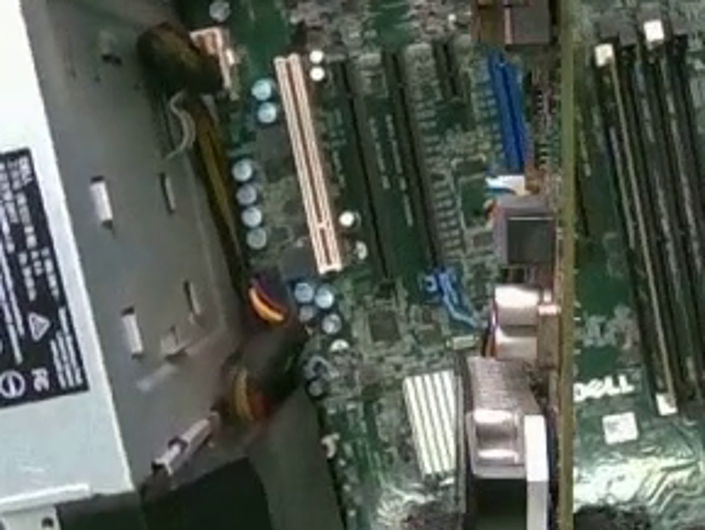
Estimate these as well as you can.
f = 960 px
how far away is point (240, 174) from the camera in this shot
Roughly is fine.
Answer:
39 cm
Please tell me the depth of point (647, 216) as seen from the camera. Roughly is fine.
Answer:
37 cm
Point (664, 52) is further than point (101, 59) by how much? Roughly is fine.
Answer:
6 cm
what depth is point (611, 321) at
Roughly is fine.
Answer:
38 cm
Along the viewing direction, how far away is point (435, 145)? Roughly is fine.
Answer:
38 cm
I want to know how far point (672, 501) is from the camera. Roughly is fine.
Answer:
39 cm
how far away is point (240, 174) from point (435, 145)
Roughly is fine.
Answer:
8 cm
